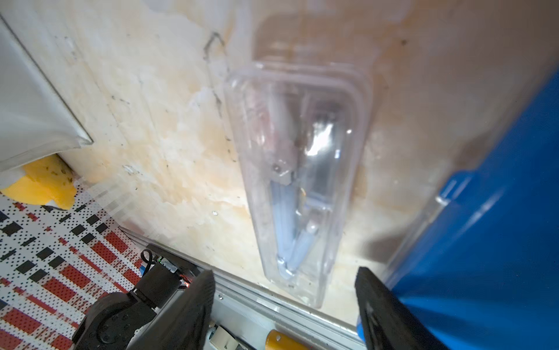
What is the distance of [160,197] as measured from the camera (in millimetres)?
207

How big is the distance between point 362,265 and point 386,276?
12 mm

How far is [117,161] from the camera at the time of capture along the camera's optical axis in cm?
20.9

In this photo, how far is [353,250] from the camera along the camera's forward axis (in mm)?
102

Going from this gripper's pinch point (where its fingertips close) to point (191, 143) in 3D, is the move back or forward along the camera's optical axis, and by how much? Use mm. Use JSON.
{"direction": "forward", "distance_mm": 26}

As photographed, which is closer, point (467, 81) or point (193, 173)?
point (467, 81)

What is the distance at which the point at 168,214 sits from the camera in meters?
0.23

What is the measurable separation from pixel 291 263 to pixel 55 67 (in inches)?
9.24

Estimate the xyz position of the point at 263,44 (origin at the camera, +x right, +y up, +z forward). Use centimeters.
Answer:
(-0.5, 4.1, 6.8)

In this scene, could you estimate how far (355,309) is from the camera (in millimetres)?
132

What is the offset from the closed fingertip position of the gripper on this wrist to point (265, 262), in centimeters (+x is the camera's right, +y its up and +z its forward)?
(-1.2, -1.8, 6.7)

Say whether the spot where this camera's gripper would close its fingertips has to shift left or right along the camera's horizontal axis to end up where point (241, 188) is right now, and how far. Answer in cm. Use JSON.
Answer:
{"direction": "left", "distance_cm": 2.4}

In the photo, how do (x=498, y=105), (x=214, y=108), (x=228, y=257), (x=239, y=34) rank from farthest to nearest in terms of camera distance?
(x=228, y=257)
(x=214, y=108)
(x=239, y=34)
(x=498, y=105)

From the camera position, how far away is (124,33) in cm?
9.8

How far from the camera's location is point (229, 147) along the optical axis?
4.18 inches

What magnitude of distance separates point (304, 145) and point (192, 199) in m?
0.12

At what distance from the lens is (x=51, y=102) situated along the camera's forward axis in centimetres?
19.0

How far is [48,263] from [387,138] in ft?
2.45

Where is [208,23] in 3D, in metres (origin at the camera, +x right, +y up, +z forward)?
(-0.026, 0.052, 0.073)

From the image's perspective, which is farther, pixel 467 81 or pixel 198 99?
pixel 198 99

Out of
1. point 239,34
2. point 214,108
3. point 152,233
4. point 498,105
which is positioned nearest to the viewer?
point 498,105

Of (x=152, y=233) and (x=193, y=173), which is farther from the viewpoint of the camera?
(x=152, y=233)

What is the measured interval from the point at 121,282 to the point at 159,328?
71.5cm

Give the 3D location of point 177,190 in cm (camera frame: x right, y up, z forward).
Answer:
(-8.9, -1.4, 17.2)

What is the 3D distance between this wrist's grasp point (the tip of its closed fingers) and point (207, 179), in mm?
80

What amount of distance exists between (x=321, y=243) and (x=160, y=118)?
0.12 metres

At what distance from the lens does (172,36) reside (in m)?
0.09
